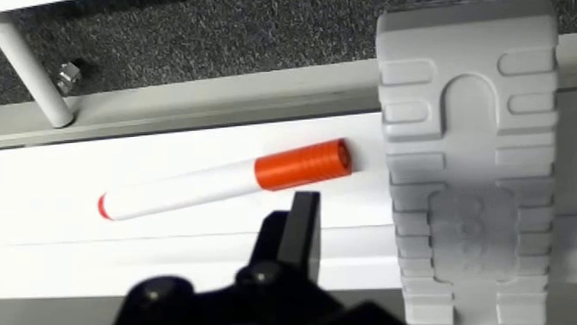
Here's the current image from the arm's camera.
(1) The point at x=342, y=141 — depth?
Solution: 27.4 cm
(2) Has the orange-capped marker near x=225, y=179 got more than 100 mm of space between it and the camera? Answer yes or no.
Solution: Yes
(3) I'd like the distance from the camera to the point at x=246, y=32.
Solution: 110.2 cm
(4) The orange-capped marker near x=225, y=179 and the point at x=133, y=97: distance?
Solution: 92.2 cm
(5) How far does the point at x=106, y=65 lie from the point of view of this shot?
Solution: 119.3 cm
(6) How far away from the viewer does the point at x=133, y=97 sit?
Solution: 117.0 cm
